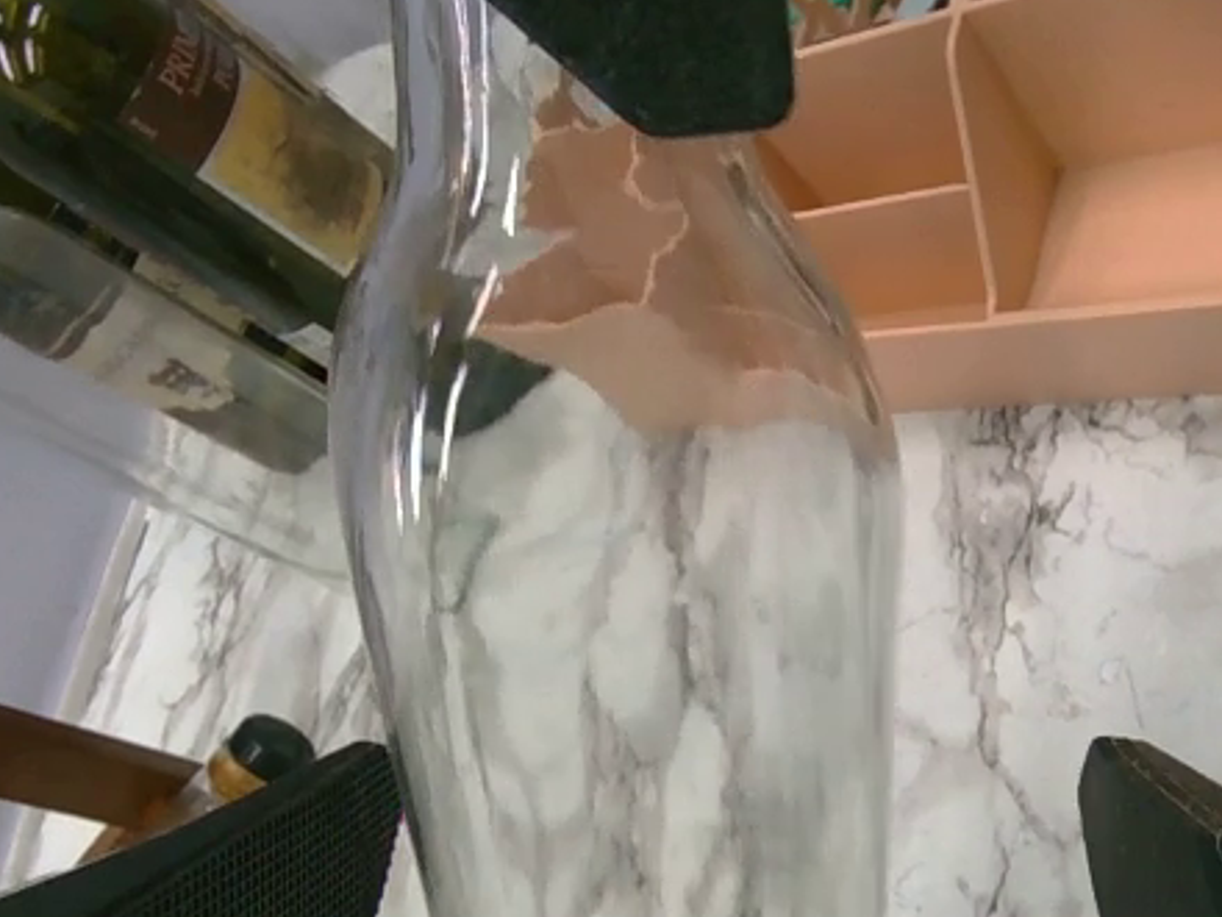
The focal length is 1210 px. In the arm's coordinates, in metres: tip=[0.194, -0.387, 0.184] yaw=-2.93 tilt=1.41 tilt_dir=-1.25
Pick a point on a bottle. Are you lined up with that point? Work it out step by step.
Bottle: pixel (118, 101)
Where the gripper would land if lowered vertically: (735, 769)
Error right in the picture ~ -0.226 m
Error up in the picture ~ 0.263 m
Picture right, in the arm's axes = (cos(yaw), sin(yaw)) = (cos(-2.93), sin(-2.93)) = (-0.978, -0.210)
Picture up, in the arm's axes = (-sin(yaw), cos(yaw)) = (0.210, -0.978)
Move = error right * picture right + error up * picture up = -0.226 * (-0.978, -0.210) + 0.263 * (0.210, -0.978) = (0.276, -0.210) m
Target = tip + move = (0.194, -0.387) + (0.276, -0.210) = (0.470, -0.597) m
Distance to move = sqrt(0.276**2 + (-0.210)**2) = 0.347 m
Lined up (within 0.02 m)? 0.347 >= 0.02, so no
